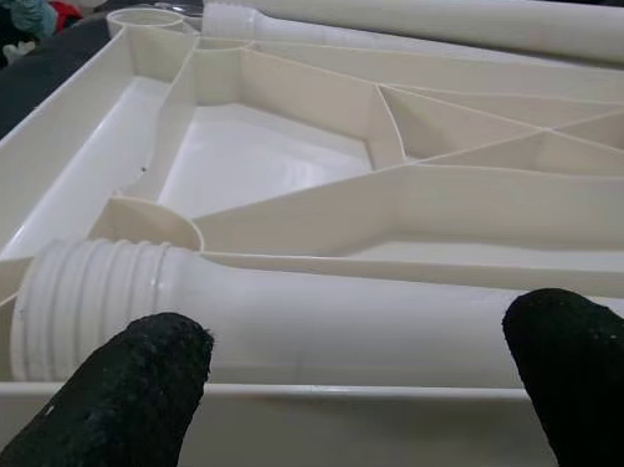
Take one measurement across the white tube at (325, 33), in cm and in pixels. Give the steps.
Real span ≈ 24.6 cm
Opposite edges: (202, 19), (539, 58)
Span in pixels = √((539 - 202)² + (58 - 19)²) = 339 px
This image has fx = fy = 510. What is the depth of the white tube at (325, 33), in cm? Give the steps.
Depth = focal length × real span / span in pixels = 510 × 24.6 / 339 = 37.0 cm
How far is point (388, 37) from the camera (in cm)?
36.0
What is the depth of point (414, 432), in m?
0.126
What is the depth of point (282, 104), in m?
0.302
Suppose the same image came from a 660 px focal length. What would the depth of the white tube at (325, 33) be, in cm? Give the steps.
Depth = focal length × real span / span in pixels = 660 × 24.6 / 339 = 47.9 cm
